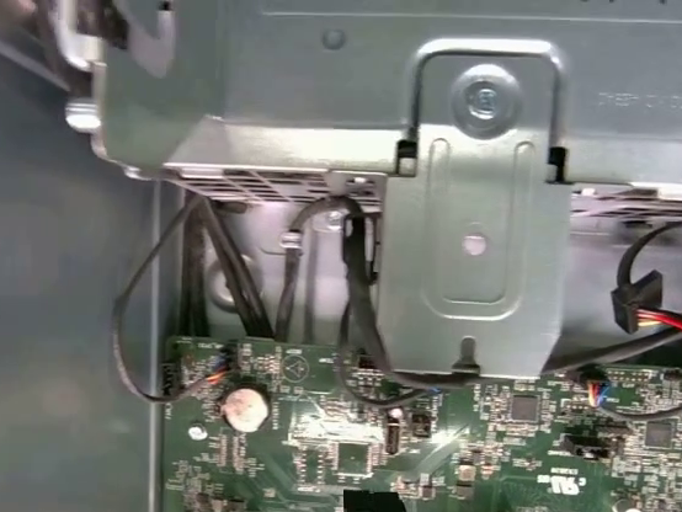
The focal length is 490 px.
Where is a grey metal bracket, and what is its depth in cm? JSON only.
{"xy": [474, 227], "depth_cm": 12.8}
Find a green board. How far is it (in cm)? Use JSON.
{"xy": [483, 464], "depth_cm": 21.6}
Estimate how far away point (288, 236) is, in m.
0.224
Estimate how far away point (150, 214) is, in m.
0.205
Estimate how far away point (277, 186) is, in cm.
17.0
